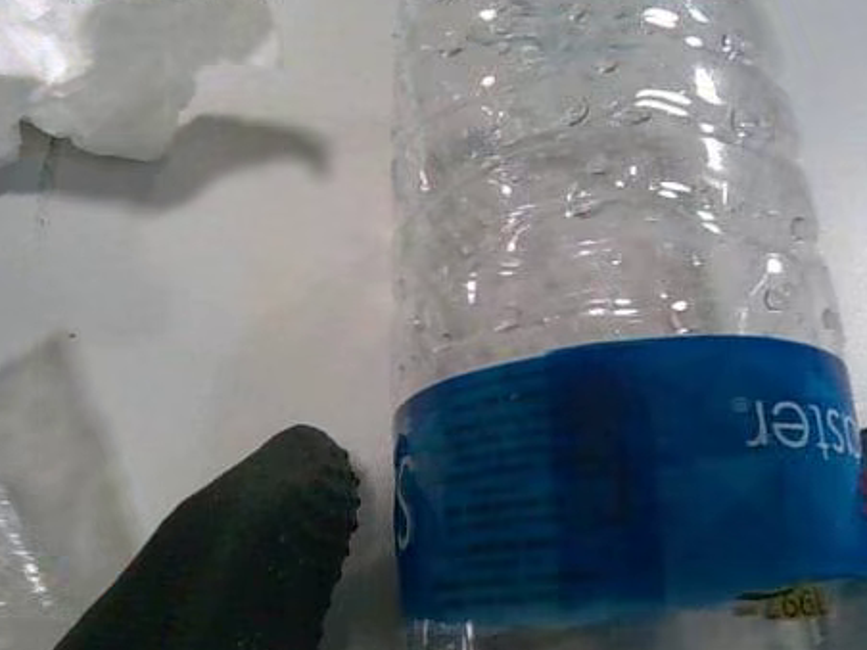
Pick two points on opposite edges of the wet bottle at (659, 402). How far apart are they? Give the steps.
Actual size ≈ 4.8 cm
Opposite edges: (401, 402), (850, 402)
Apparent size = 850 − 401 = 449 px
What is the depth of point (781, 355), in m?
0.079
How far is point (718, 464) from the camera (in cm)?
7.4
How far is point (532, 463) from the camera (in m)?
0.077
